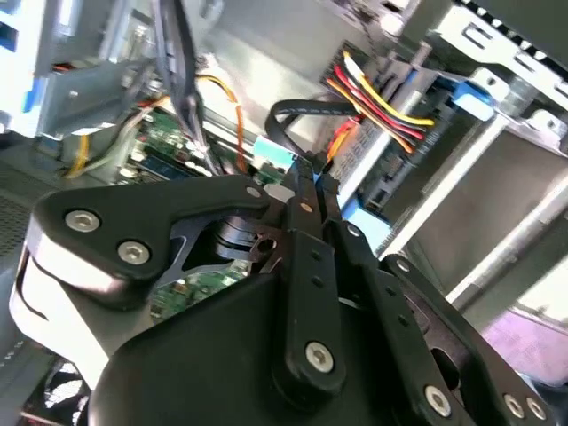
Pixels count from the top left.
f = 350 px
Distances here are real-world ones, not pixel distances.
the spot at pixel column 35, row 303 ↔ the spot at pixel column 398, row 335 distance: 80 mm.
lens-to-spot at pixel column 260, row 35 distance: 287 mm.
real distance the spot at pixel column 275, row 76 to the spot at pixel column 260, row 35: 34 mm.
the spot at pixel column 275, row 76 depth beyond the spot at pixel column 118, row 295: 234 mm.
